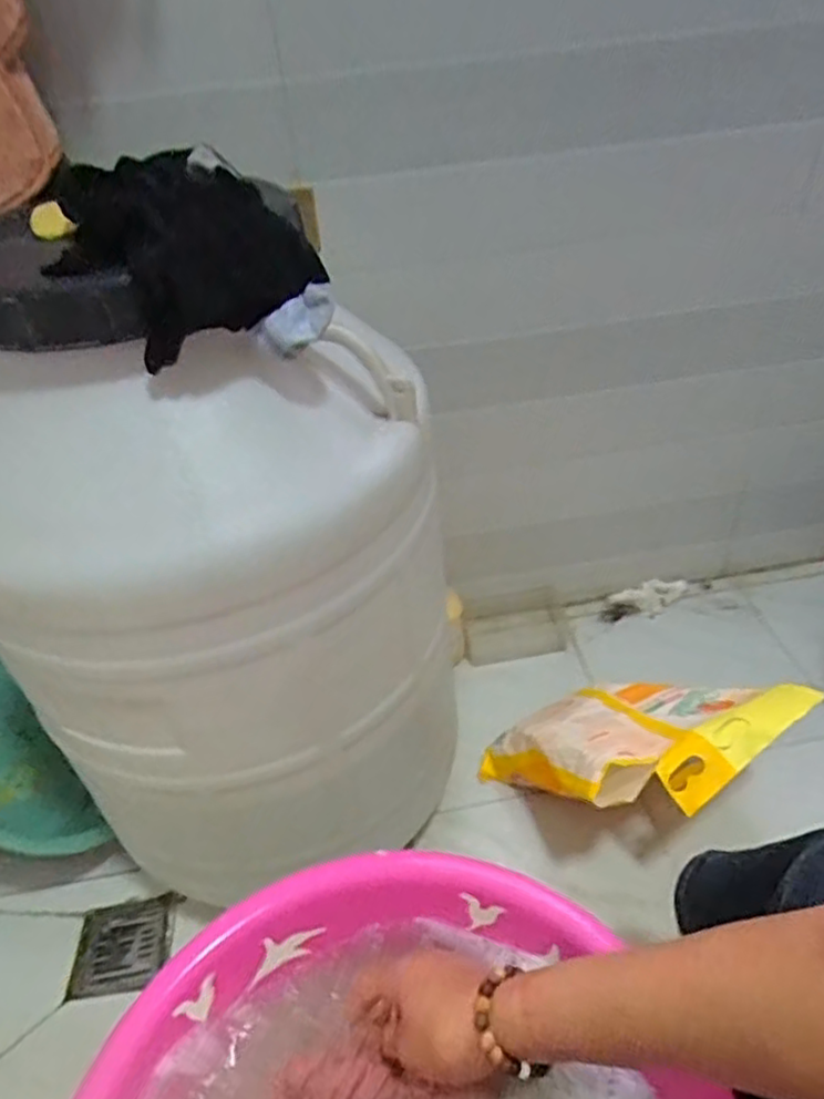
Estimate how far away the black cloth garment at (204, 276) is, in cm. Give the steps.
Edge pixels: (73, 164), (249, 331)
Real size ≈ 16.8 cm
Apparent size = √((249 − 73)² + (331 − 164)²) = 243 px
Focal length ≈ 730 px
Depth = focal length × real size ÷ apparent size = 730 × 16.8 ÷ 243 = 50.5 cm
